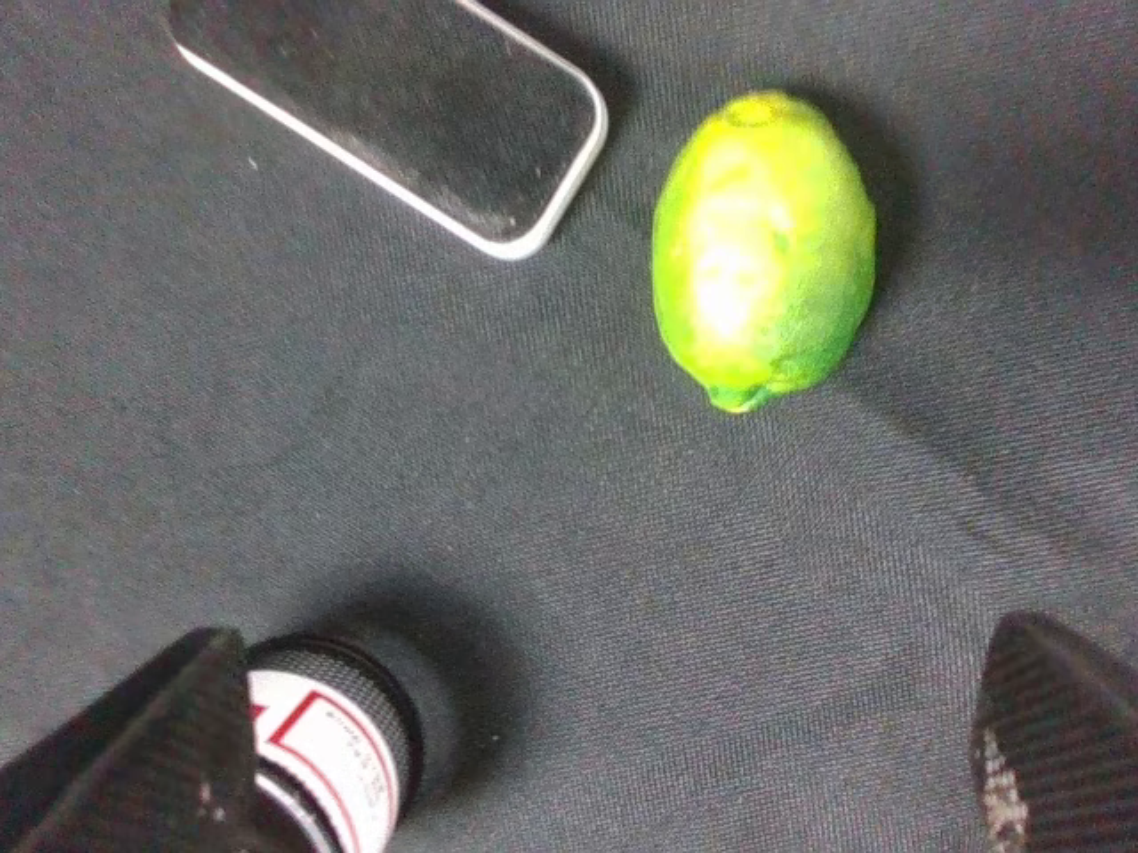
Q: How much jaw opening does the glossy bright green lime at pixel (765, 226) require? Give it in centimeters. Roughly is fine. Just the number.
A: 6
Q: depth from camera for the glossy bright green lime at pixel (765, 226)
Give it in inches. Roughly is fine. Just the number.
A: 11
